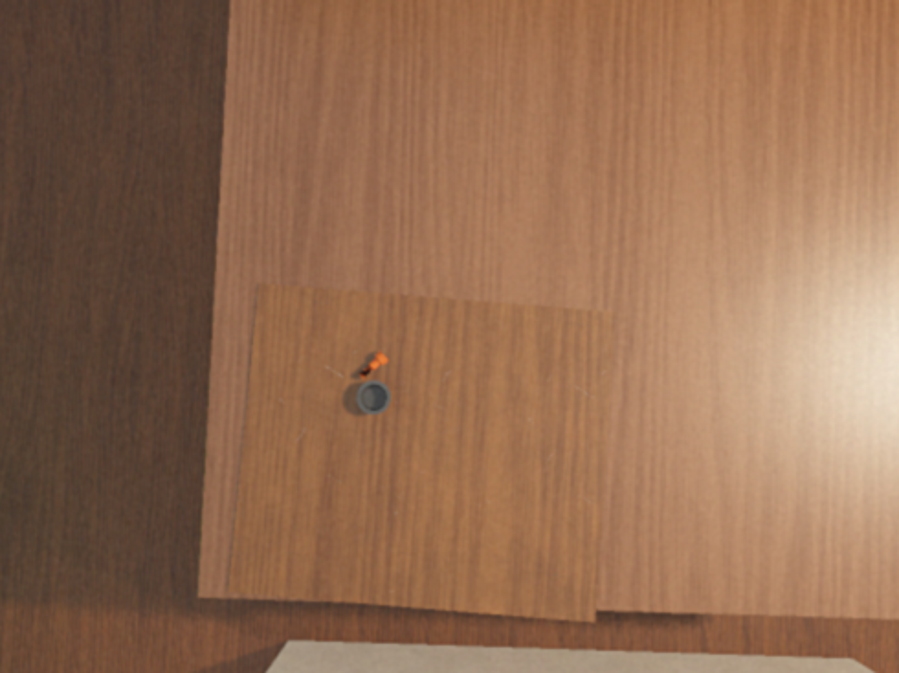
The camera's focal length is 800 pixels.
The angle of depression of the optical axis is 85 deg.
